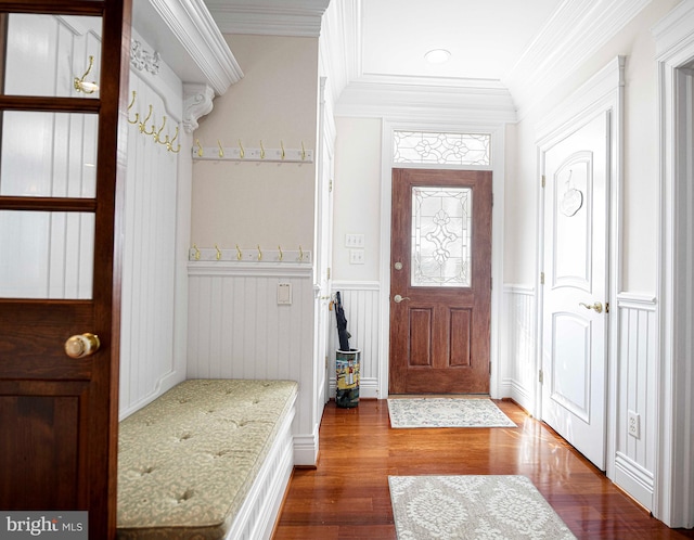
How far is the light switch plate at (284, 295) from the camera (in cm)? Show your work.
Edges: (284, 283), (284, 305)
Actual size ≈ 11.7 cm
Apparent size = 305 − 283 = 22 px
Focal length ≈ 410 px
Distance = focal length × actual size ÷ apparent size = 410 × 11.7 ÷ 22 = 218.0 cm
